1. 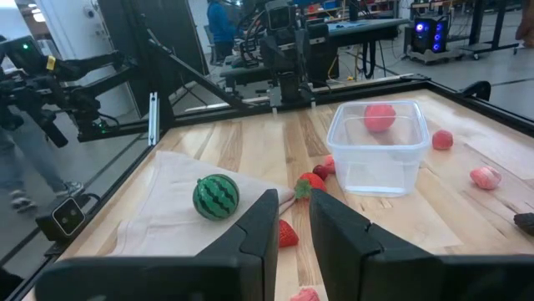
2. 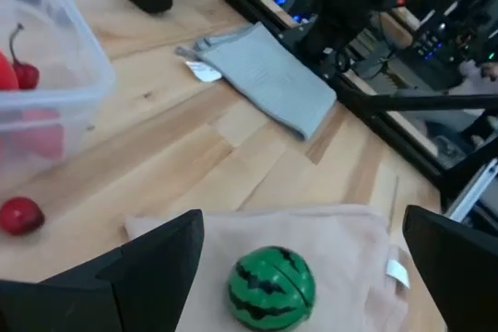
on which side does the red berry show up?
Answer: Left.
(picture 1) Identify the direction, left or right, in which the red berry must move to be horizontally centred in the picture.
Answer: Left.
